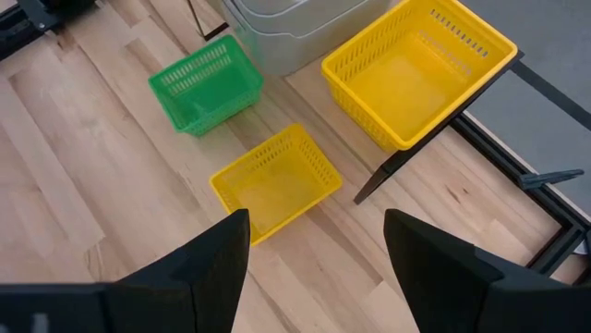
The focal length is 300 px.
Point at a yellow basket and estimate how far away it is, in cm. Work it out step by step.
Position in the image: (280, 179)
Endpoints: (231, 212), (320, 151)
Size in pixels = sqrt((320 - 231)^2 + (212 - 151)^2) = 108 px
Physical size ≈ 15.3 cm
Distance = focal length * physical size / size in pixels = 300 * 15.3 / 108 = 42.5 cm
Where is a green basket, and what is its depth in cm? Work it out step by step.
Position in the image: (210, 86)
Endpoints: (165, 112), (251, 63)
Size in pixels = sqrt((251 - 165)^2 + (112 - 63)^2) = 99 px
Physical size ≈ 15.6 cm
Distance = focal length * physical size / size in pixels = 300 * 15.6 / 99 = 47.3 cm
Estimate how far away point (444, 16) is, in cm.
32.3
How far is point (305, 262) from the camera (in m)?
0.434
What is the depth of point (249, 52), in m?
0.541
